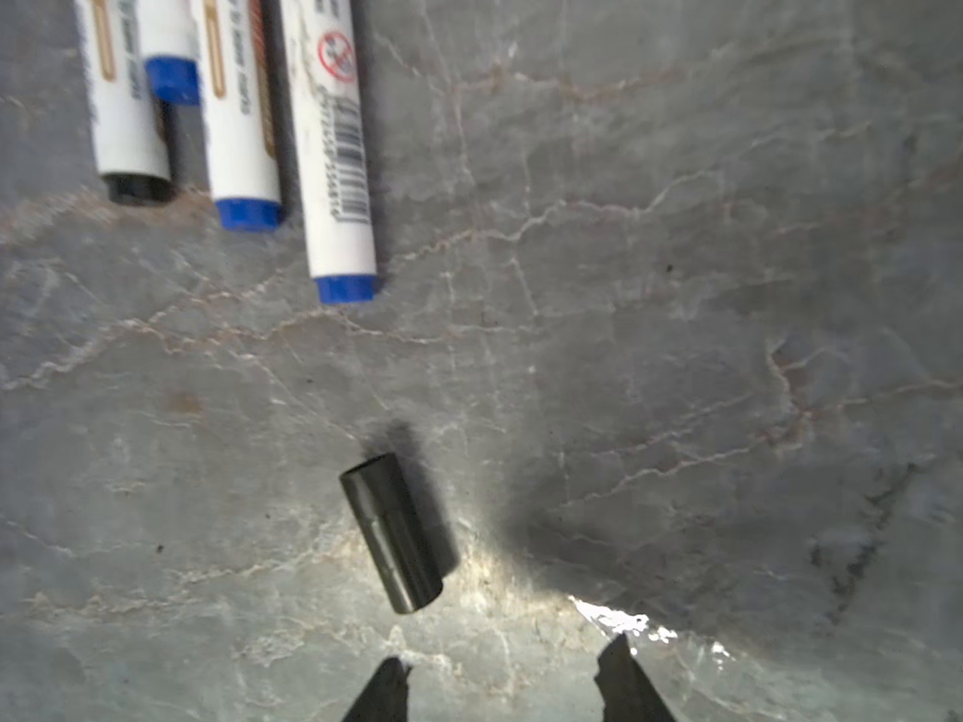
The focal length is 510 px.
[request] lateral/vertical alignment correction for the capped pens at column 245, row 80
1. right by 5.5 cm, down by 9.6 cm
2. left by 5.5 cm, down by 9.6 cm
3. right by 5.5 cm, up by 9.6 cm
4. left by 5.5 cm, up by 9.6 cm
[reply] 4
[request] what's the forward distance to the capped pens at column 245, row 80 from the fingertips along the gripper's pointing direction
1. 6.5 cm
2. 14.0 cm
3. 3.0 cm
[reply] 1
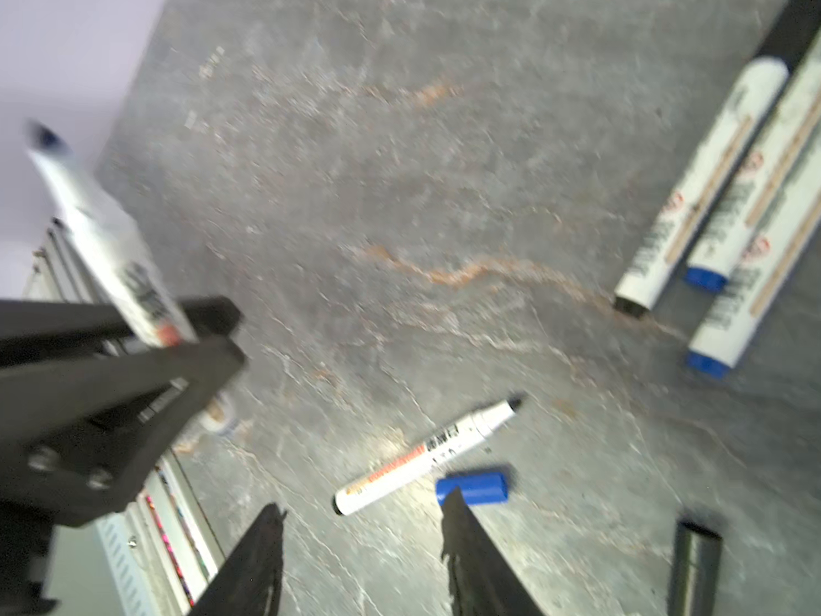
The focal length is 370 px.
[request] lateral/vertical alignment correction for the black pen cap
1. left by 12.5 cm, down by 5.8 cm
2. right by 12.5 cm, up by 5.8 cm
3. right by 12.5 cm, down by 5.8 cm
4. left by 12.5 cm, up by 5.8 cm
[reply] 3
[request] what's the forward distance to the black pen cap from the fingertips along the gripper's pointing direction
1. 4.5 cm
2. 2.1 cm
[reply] 2
